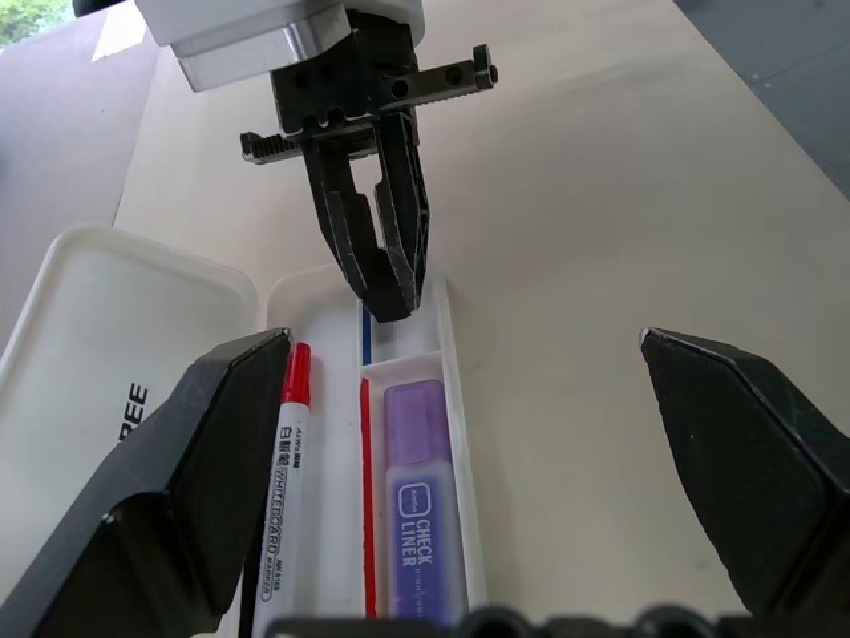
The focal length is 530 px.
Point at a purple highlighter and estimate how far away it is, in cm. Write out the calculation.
Pixel: (426, 552)
Endpoints: (386, 504), (455, 502)
Apparent size = √((455 - 386)² + (504 - 502)²) = 69 px
Actual size ≈ 2.5 cm
Depth = focal length · actual size / apparent size = 530 · 2.5 / 69 = 19.2 cm
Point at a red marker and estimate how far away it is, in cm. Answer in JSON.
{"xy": [275, 588], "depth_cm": 19.0}
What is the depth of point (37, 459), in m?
0.174
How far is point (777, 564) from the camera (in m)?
0.066
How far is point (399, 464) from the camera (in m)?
0.197
